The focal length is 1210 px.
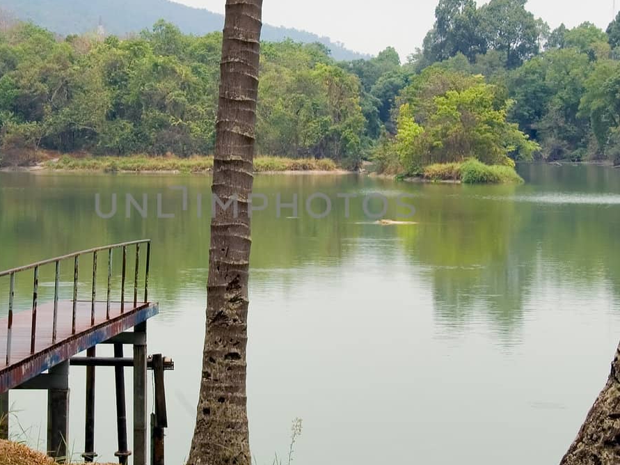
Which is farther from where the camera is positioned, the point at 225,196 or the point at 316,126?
the point at 316,126

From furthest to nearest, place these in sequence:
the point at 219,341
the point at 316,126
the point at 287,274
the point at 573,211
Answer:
the point at 316,126
the point at 573,211
the point at 287,274
the point at 219,341

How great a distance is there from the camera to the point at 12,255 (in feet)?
89.9

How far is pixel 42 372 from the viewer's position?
1145cm

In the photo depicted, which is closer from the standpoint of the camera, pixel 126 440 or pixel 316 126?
pixel 126 440

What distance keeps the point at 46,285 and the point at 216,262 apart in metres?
14.1

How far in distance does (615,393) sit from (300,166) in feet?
242

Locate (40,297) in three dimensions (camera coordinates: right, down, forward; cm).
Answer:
(-447, 108, 1994)

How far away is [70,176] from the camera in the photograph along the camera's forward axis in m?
72.3

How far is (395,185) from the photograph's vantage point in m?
65.7

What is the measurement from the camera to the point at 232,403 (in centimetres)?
840

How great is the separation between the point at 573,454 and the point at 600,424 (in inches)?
7.4

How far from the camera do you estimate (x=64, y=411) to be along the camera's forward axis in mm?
11581

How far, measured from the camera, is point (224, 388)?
8394 millimetres

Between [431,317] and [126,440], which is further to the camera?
[431,317]

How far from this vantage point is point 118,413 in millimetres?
12963

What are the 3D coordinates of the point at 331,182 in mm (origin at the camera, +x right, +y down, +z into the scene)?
(1191, -2766, 67459)

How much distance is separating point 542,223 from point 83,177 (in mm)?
36918

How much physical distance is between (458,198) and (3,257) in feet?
97.6

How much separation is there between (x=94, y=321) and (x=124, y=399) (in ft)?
3.23

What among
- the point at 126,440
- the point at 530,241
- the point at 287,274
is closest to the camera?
the point at 126,440

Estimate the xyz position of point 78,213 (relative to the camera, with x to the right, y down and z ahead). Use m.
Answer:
(-7.74, -0.64, 40.24)

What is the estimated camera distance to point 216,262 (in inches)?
334
